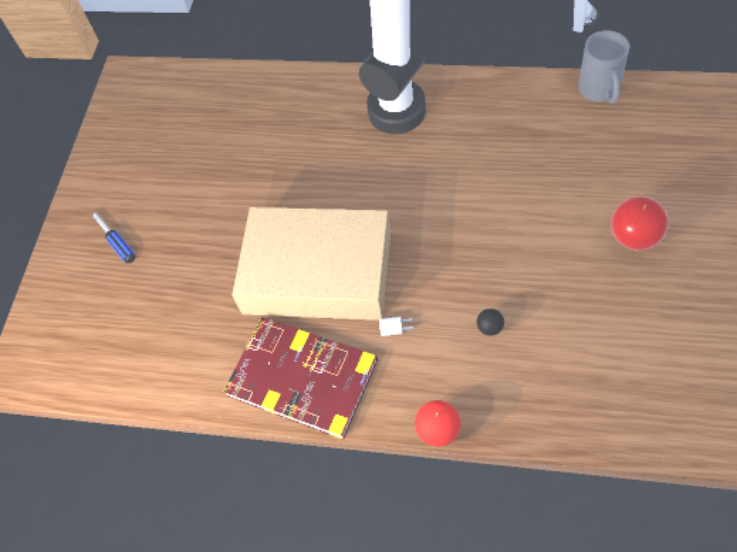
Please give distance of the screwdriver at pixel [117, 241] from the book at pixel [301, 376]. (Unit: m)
0.39 metres

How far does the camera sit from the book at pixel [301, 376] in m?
1.18 metres

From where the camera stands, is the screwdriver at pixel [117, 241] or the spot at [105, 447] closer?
the screwdriver at pixel [117, 241]

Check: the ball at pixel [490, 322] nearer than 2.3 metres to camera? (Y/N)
Y

